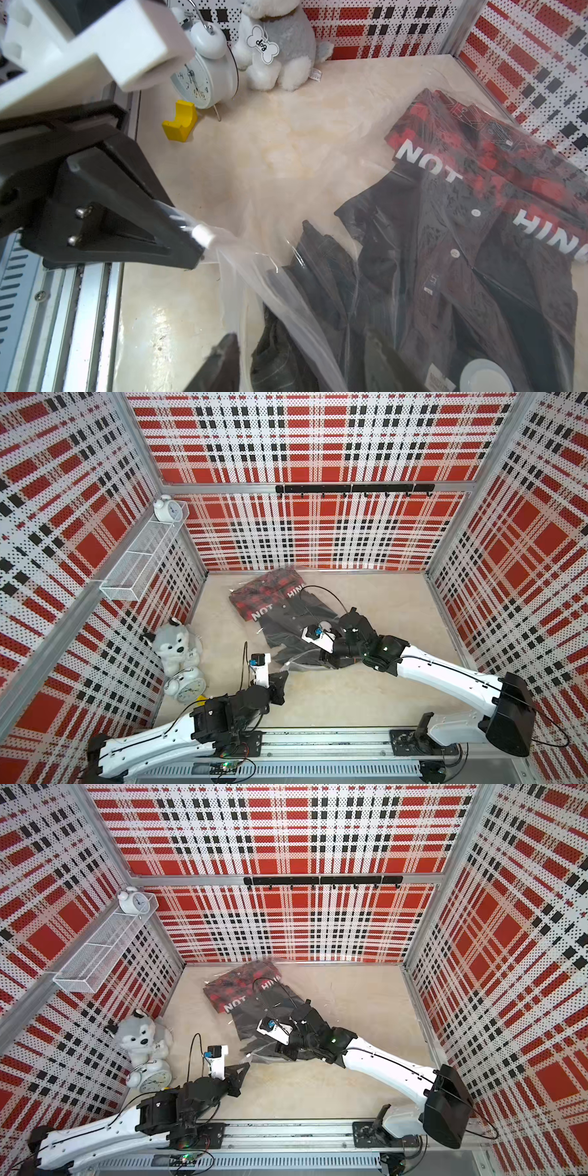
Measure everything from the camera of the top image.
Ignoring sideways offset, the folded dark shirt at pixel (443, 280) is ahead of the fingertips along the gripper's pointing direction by 177 mm.
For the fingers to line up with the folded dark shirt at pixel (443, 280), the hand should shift 175 mm to the right.
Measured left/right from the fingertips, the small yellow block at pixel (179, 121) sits 205 mm to the left.
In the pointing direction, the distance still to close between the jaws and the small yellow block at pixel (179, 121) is 377 mm.
